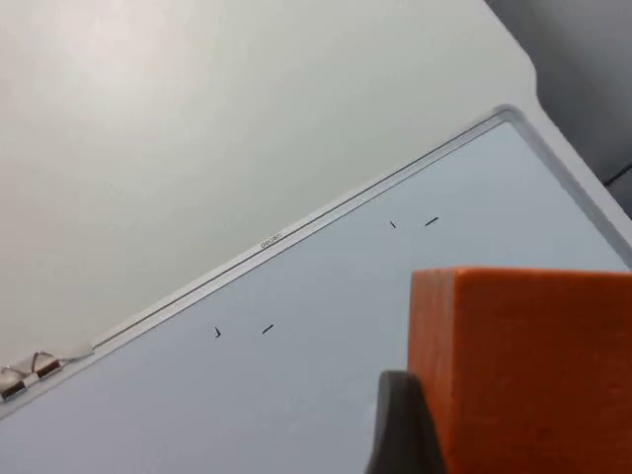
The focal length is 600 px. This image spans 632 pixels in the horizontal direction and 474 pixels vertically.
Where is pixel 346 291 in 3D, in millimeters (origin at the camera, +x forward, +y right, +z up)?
(543, 28, -34)

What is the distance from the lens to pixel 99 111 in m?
0.571

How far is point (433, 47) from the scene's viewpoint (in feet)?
2.151

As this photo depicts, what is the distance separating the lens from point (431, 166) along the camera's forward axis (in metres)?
0.600

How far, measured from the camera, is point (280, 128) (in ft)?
1.950

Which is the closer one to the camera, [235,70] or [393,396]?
[393,396]

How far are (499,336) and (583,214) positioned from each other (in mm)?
570

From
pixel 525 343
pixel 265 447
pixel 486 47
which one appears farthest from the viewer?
pixel 486 47

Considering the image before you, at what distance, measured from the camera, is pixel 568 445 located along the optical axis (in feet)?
0.299

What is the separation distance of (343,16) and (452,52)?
0.125 meters

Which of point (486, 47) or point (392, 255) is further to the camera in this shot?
point (486, 47)

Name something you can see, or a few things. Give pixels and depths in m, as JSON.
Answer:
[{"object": "binder clip", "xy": [25, 375], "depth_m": 0.482}, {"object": "orange cube", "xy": [523, 366], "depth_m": 0.092}]

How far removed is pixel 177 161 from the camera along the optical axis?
0.566 meters

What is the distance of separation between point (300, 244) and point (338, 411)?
152 mm

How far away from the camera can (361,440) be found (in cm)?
50.1

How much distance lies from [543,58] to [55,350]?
0.614 m

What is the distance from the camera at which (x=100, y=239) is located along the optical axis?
1.740ft

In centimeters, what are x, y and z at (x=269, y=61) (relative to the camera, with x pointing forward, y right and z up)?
(61.8, -4.7, 19.7)
